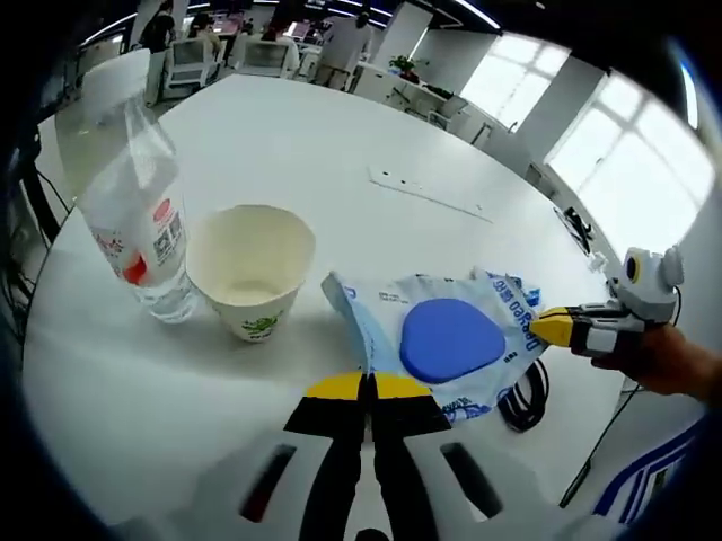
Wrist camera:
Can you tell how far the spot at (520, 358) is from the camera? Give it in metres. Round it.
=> 0.18 meters
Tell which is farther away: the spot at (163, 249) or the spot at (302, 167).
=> the spot at (302, 167)
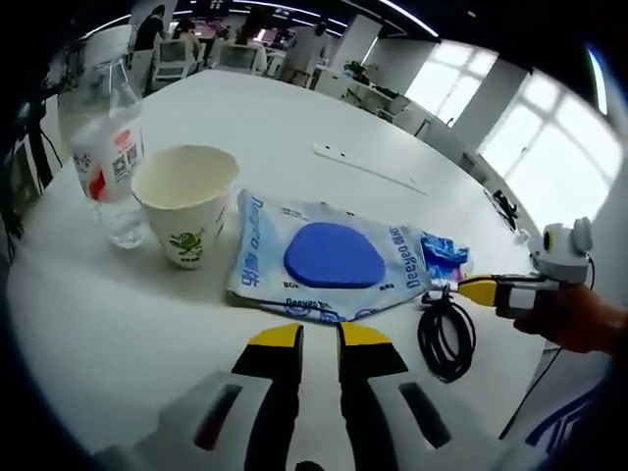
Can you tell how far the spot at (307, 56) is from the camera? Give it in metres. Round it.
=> 1.78 meters
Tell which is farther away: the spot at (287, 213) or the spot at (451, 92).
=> the spot at (451, 92)
